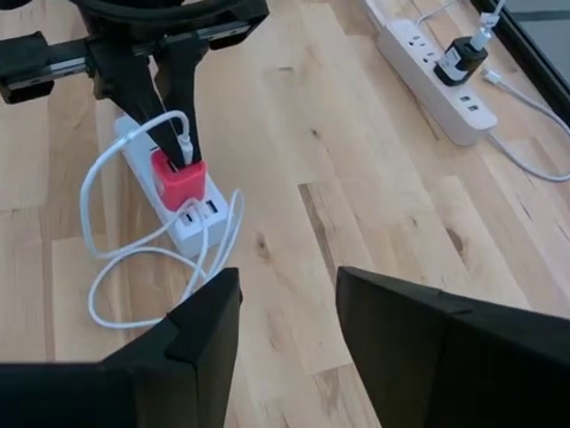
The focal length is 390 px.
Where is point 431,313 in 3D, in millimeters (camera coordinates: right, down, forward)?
(25, 17, 68)

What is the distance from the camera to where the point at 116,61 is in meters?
0.23

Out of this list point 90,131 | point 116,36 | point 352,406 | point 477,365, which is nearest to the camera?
point 477,365

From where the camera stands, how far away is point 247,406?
0.27 meters

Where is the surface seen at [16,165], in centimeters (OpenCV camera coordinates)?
(-24.0, -4.3, 32.1)

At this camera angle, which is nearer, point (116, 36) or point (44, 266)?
point (116, 36)

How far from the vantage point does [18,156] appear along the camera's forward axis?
0.33 metres

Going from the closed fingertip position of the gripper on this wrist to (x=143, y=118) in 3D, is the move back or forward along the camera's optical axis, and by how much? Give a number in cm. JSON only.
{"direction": "forward", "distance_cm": 13.9}

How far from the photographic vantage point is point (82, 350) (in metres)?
0.26

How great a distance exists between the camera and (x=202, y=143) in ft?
1.24

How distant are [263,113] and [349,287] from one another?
1.112 feet

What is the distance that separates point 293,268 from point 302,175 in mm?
98

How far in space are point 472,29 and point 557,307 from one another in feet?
1.28

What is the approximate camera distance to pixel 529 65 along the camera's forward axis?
0.53m

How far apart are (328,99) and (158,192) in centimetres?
23.9

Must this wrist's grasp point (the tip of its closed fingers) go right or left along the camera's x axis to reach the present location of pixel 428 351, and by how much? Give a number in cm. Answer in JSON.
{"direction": "right", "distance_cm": 2.3}

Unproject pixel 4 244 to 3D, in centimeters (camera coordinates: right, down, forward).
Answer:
(-22.6, 2.4, 28.8)

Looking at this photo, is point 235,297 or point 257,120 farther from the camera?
point 257,120

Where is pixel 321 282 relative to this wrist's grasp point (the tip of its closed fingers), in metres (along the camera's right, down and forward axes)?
(0.030, 0.039, 0.225)

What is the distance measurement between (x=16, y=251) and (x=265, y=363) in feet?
0.71

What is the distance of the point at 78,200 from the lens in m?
0.32

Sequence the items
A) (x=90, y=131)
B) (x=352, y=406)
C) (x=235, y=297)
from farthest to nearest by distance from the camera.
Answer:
(x=90, y=131) → (x=352, y=406) → (x=235, y=297)

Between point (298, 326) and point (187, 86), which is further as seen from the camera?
point (298, 326)

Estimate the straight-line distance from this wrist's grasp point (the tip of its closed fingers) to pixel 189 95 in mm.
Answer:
195

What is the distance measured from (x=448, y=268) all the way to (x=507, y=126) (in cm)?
21.9

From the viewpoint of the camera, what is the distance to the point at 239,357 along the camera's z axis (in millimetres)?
288

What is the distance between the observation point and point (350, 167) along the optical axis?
1.320 ft
